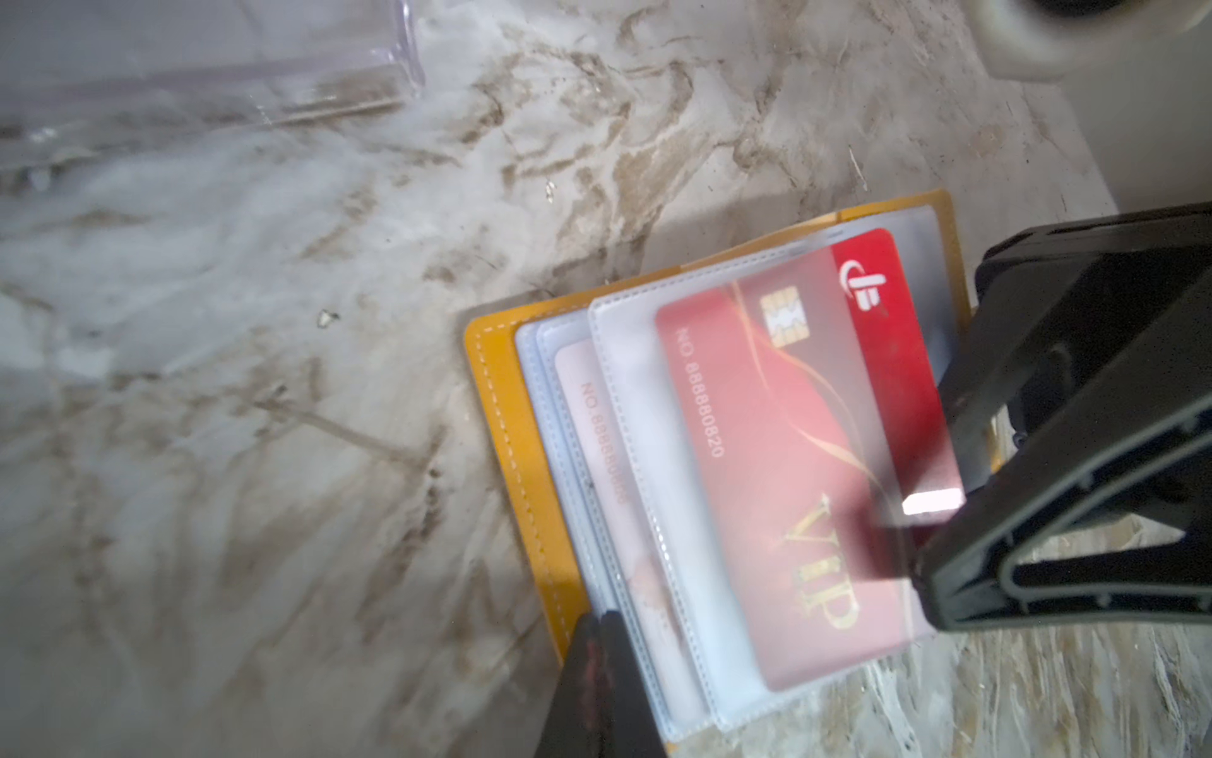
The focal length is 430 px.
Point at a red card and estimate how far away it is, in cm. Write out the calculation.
Position in the image: (780, 345)
Endpoints: (707, 495), (945, 426)
Apparent span = sqrt((945 - 707)^2 + (495 - 426)^2) = 248 px
Physical span: about 5.4 cm
Distance from the camera = focal length * physical span / apparent span = 430 * 5.4 / 248 = 9.4 cm
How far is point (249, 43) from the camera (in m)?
0.088
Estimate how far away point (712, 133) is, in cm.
14.8
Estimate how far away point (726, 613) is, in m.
0.090
